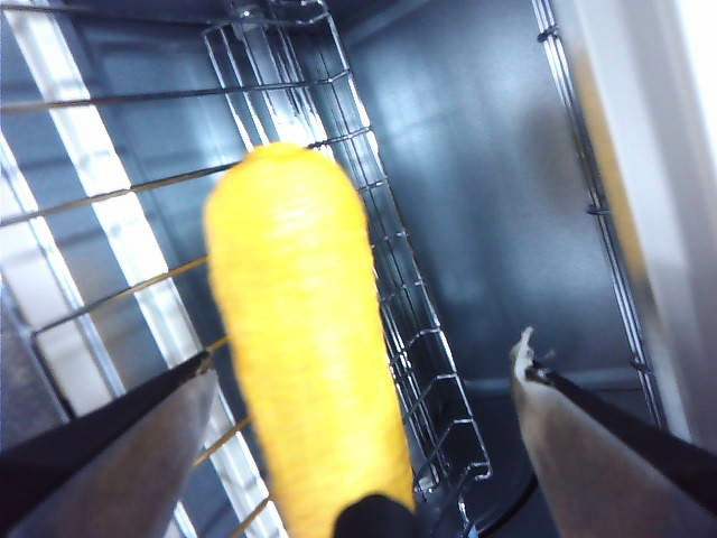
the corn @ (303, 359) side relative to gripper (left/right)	Left
